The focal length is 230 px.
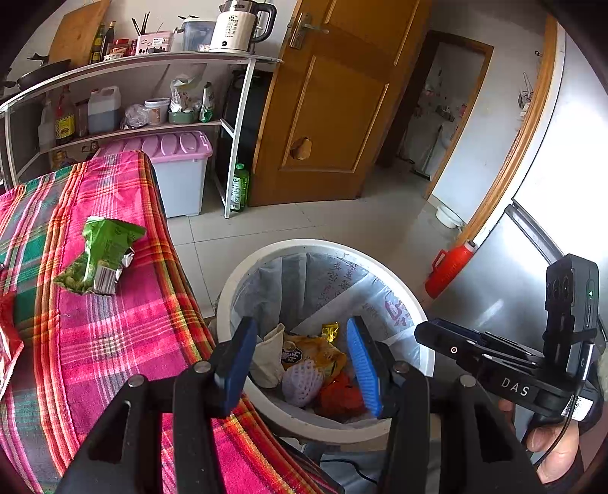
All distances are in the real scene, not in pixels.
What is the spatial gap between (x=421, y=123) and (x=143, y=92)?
309.2 cm

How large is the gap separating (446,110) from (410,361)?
12.043ft

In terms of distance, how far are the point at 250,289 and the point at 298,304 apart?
11.4cm

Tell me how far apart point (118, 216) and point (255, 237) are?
0.834m

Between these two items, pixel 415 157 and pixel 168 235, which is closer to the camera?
pixel 168 235

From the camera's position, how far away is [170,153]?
2.420 feet

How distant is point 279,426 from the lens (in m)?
0.141

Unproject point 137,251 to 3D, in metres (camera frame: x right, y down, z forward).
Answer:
(-0.141, -0.009, 0.167)

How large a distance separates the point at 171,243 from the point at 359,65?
1180mm

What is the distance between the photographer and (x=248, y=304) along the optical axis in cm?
27.6

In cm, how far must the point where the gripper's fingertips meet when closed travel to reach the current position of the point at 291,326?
25.5

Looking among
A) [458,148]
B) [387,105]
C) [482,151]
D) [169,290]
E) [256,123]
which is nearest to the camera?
[169,290]

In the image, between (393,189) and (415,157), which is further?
(415,157)

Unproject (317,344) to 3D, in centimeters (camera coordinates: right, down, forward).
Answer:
(2.5, 12.4, 33.5)

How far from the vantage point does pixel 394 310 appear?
0.986 feet

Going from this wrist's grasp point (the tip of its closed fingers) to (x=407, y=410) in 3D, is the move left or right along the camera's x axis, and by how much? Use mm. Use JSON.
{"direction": "right", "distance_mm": 32}

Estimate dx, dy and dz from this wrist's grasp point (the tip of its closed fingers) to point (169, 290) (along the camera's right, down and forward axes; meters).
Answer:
(-0.097, -0.013, 0.024)

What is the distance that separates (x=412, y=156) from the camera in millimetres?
2789

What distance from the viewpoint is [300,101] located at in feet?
2.804

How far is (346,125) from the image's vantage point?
106.9cm

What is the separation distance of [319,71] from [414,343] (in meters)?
1.061

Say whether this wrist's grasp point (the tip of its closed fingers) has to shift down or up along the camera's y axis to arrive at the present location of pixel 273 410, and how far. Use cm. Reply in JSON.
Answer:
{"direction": "down", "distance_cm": 7.7}

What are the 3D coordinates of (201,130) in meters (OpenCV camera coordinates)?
(-0.505, -0.669, 0.983)

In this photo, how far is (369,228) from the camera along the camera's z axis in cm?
135.7

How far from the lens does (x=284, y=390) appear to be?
0.284m

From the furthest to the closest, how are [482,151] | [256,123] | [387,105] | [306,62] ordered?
[482,151], [387,105], [256,123], [306,62]

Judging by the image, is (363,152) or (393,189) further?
(393,189)
